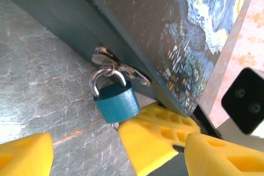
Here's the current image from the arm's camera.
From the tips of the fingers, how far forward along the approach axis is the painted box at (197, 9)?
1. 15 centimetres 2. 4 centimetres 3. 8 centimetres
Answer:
2
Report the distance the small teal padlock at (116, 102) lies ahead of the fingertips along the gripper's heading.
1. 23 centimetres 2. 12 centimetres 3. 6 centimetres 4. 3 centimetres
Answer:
4
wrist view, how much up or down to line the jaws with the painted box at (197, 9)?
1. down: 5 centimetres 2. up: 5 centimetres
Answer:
2
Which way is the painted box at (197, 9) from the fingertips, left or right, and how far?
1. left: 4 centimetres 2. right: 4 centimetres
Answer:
2
